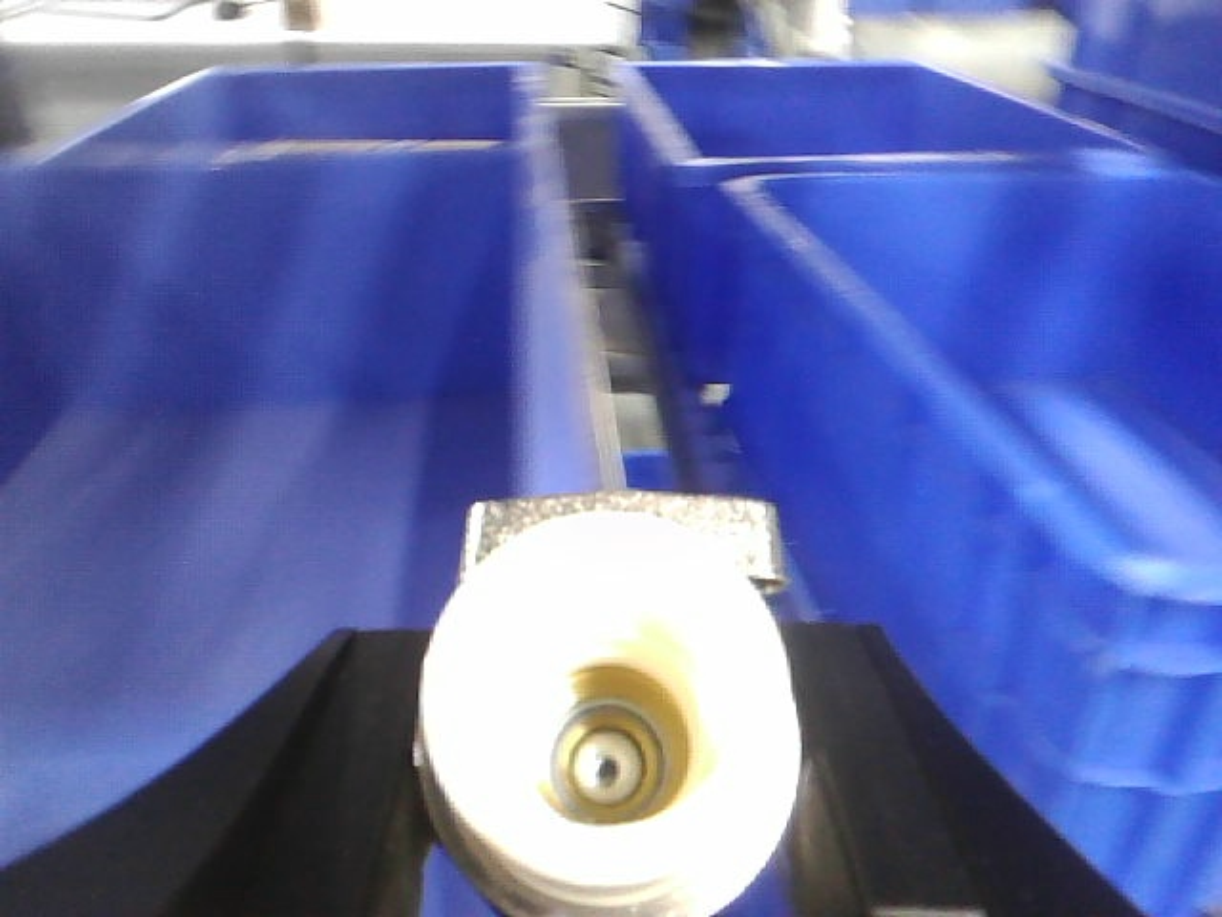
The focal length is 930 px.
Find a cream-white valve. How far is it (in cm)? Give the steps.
Pixel: (608, 749)
Opposite edges: (421, 712), (795, 712)
Size in pixels = 795 - 421 = 374 px
Real size ≈ 3.6 cm
Depth = focal length · real size / size in pixels = 930 · 3.6 / 374 = 9.0 cm
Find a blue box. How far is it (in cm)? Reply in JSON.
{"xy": [277, 362], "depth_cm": 60.6}
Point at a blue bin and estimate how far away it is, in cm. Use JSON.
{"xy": [707, 125], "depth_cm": 94.3}
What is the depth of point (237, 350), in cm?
60.1
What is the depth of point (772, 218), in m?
0.52
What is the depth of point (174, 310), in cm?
58.6
